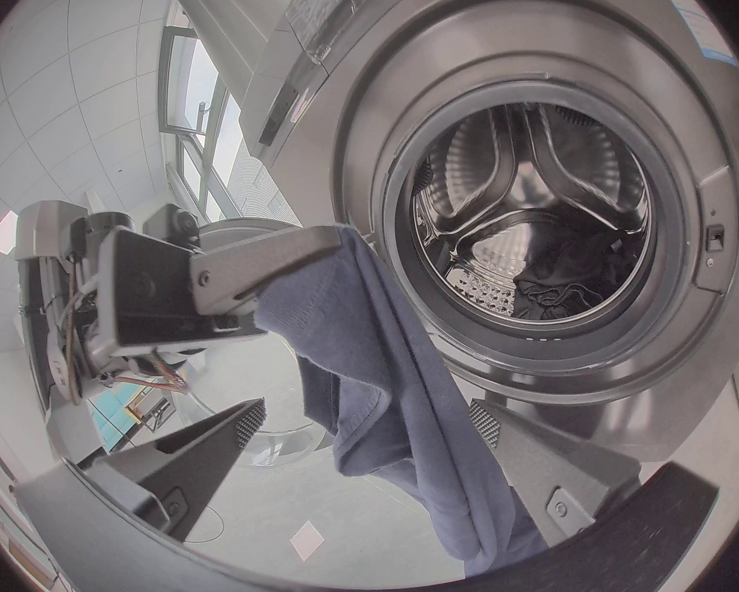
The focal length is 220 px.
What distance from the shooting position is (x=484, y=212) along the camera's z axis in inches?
17.34

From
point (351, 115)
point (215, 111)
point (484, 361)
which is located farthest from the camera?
point (215, 111)

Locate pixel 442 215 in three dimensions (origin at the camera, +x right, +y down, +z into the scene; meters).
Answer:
(0.184, -0.202, 0.519)

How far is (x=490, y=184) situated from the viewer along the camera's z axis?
386 millimetres

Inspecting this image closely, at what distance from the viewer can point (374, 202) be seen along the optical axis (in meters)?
0.250

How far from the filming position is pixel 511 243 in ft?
1.464

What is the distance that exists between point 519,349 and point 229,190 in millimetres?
2959

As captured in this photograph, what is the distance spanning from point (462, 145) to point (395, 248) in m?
0.312

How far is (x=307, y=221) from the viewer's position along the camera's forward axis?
343 mm

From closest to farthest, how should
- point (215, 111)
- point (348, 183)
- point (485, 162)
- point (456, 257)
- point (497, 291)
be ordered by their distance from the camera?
point (348, 183) → point (485, 162) → point (497, 291) → point (456, 257) → point (215, 111)

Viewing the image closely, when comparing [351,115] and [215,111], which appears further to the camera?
[215,111]

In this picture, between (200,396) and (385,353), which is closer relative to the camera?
(385,353)

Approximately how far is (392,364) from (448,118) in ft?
0.608

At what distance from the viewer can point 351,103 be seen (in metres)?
0.173

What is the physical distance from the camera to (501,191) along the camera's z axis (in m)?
0.381

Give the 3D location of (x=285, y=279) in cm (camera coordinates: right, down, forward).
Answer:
(-3.3, -0.6, 8.4)

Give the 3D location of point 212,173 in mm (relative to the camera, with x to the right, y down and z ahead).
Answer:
(-1894, -1477, 2068)

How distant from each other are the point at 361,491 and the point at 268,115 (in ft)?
2.675

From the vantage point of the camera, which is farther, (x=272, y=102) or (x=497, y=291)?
(x=497, y=291)

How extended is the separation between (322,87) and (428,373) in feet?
0.889

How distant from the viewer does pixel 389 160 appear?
20.2 cm

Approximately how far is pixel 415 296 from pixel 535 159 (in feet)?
1.099

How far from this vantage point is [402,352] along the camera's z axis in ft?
0.309
